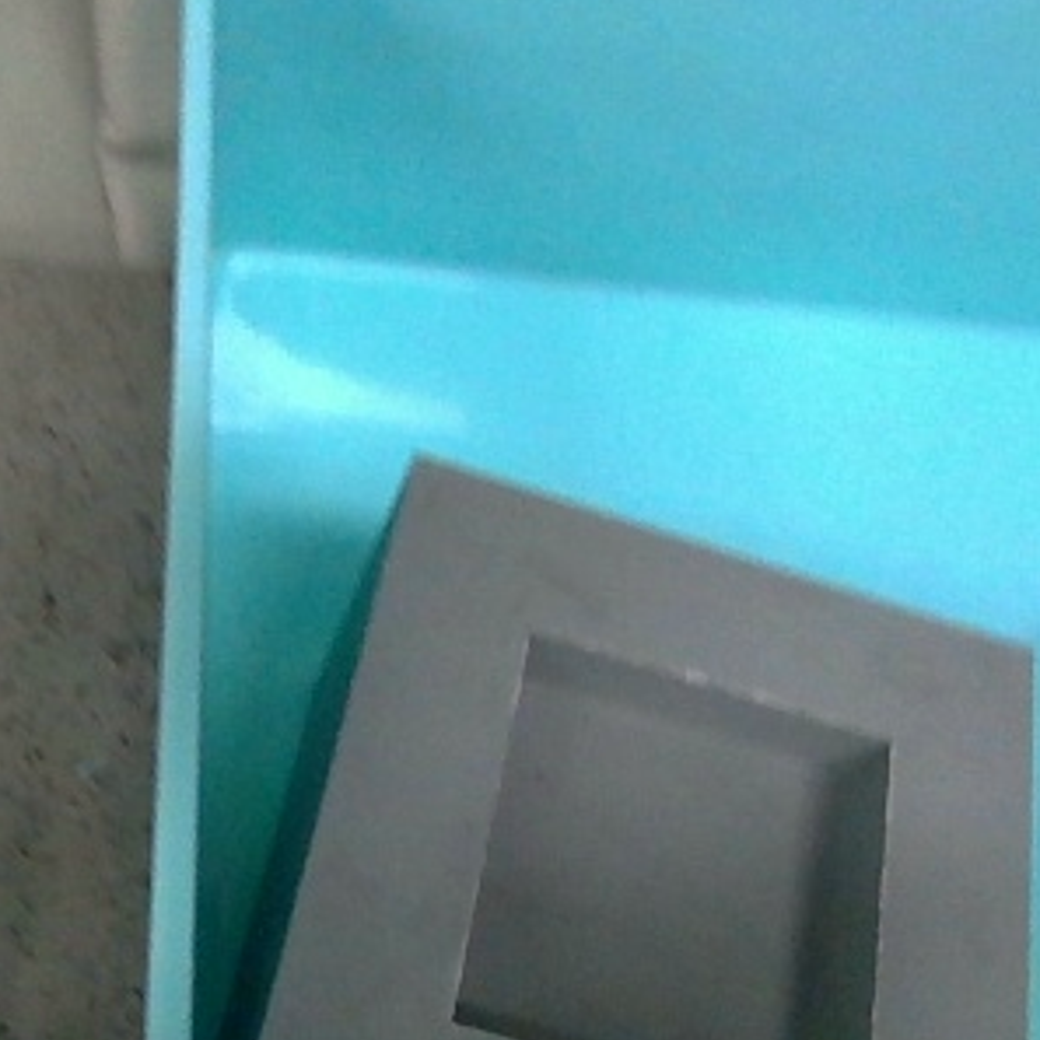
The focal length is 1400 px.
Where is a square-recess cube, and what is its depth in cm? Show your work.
Location: (642, 992)
Endpoints: (314, 823), (1024, 1003)
Apparent span = √((1024 − 314)² + (1003 − 823)²) = 732 px
Real span ≈ 8.9 cm
Depth = focal length × real span / apparent span = 1400 × 8.9 / 732 = 17.0 cm
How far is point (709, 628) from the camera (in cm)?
18.3
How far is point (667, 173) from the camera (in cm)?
27.4
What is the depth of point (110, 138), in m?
0.272
